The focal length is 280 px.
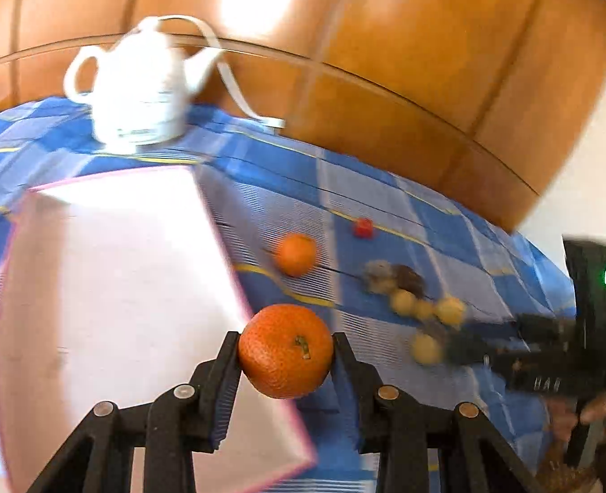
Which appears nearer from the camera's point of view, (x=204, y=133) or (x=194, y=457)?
(x=194, y=457)

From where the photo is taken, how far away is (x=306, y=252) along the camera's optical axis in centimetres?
24.3

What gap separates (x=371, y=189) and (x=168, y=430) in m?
0.457

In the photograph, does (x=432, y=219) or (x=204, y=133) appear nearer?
(x=204, y=133)

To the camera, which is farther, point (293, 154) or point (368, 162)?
point (368, 162)

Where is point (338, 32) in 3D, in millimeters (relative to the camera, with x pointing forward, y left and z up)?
(383, -71, 386)

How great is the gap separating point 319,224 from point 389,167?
0.338 m

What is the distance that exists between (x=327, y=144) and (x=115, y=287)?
48.2cm

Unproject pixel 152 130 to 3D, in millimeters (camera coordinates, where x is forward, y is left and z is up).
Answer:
(311, 199, 162)

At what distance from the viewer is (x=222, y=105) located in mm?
476

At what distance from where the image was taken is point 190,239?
239mm

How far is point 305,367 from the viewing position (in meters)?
0.093

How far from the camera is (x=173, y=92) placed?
295 mm

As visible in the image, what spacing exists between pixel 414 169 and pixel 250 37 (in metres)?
0.442

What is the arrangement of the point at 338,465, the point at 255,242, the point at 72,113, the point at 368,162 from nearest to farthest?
the point at 338,465 < the point at 255,242 < the point at 72,113 < the point at 368,162

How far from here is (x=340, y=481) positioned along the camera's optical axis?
13.5 centimetres

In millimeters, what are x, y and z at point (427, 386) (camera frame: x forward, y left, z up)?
(217, -120, -128)

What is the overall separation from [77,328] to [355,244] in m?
0.301

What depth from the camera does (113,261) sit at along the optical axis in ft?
0.631

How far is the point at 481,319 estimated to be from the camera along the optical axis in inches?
12.86

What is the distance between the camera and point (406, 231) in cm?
40.5

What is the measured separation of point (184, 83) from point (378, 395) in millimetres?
401

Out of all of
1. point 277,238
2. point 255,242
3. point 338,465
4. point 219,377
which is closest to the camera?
point 219,377
